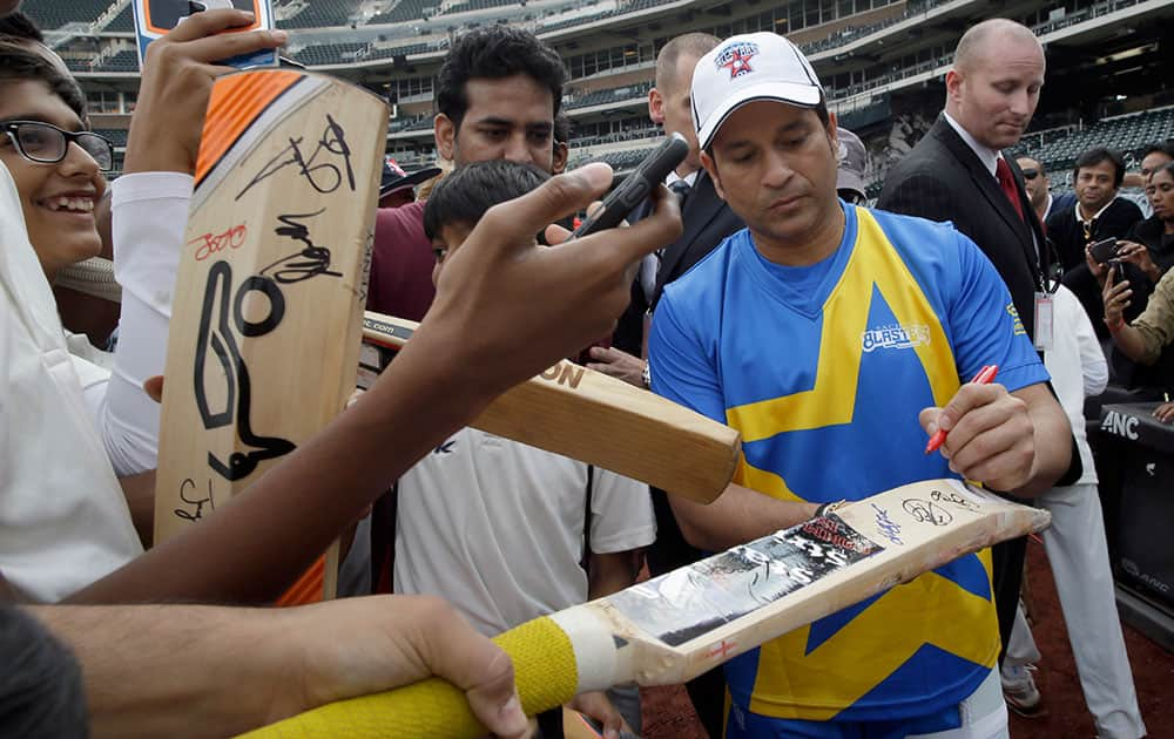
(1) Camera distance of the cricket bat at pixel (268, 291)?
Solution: 77.0 cm
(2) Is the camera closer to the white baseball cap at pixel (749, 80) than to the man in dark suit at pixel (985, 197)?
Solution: yes
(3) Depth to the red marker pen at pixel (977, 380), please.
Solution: 103.1 cm
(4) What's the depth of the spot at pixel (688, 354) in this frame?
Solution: 129.3 cm
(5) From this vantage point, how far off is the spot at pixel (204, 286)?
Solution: 79.4 cm
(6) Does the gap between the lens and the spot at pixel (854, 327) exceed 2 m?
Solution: no
